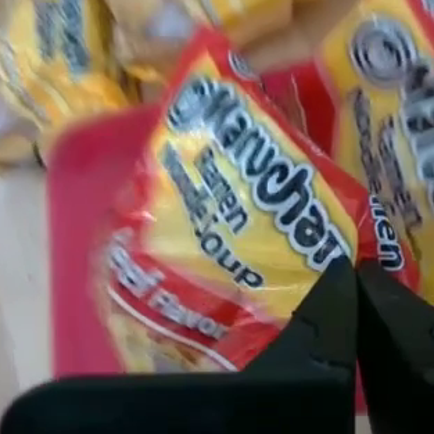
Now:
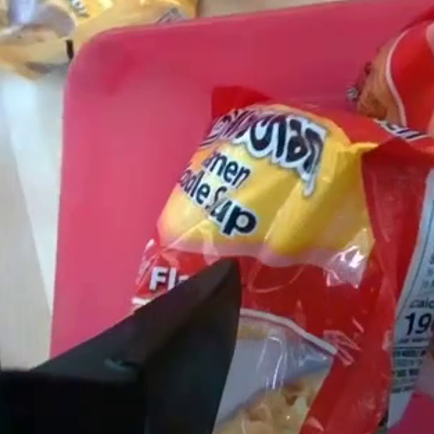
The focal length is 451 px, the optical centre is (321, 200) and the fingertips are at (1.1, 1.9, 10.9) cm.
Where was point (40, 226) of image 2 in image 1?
[10, 303]
